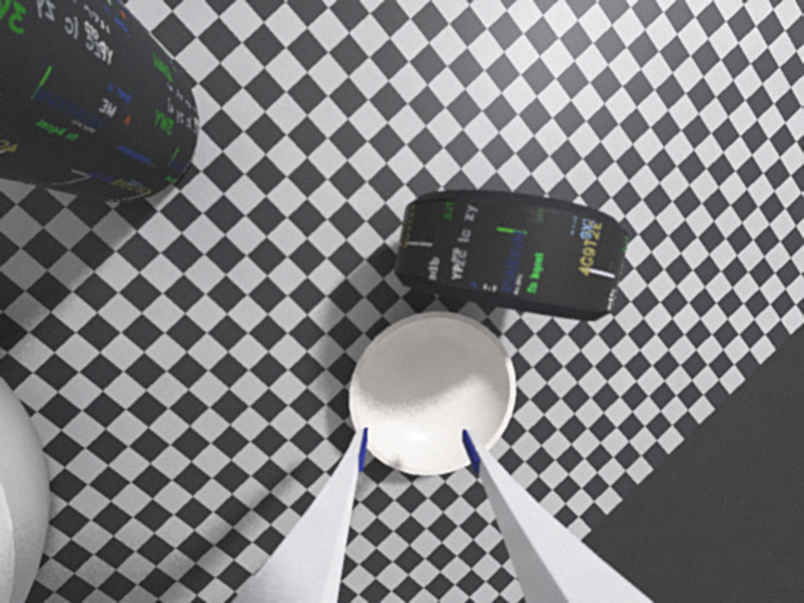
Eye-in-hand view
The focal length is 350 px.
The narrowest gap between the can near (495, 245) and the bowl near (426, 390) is 0.4 inches.
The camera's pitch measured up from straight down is 11 deg.
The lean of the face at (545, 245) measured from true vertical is 83 deg.
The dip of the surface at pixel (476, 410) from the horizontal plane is 41 deg.
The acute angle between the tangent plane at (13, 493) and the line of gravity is 7 deg.
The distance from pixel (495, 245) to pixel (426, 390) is 4.2 inches.
